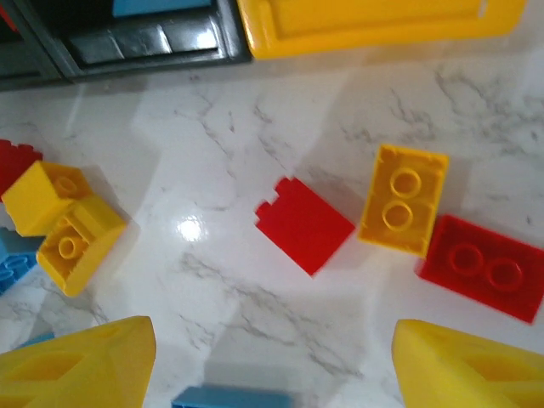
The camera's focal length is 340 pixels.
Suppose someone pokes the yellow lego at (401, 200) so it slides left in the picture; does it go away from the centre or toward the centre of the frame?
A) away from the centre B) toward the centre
B)
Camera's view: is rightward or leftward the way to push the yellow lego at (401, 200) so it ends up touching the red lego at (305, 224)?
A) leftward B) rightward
A)
